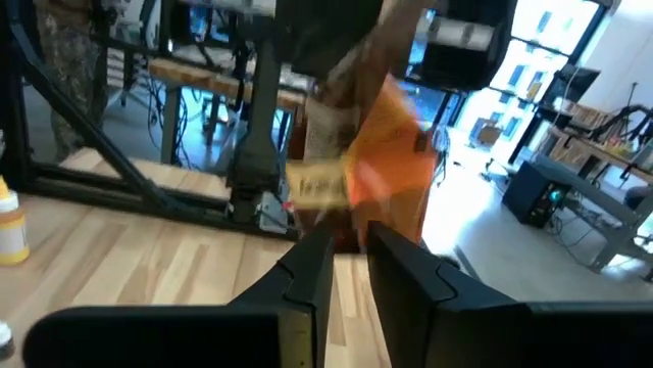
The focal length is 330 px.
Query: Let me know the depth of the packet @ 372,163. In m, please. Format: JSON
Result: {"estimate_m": 0.102}
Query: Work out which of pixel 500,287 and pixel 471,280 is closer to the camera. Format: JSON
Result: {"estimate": "pixel 471,280"}
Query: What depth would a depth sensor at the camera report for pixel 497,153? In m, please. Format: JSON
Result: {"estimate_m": 4.515}
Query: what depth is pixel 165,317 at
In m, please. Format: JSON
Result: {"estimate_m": 0.034}
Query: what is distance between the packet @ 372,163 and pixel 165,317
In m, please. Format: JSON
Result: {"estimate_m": 0.077}
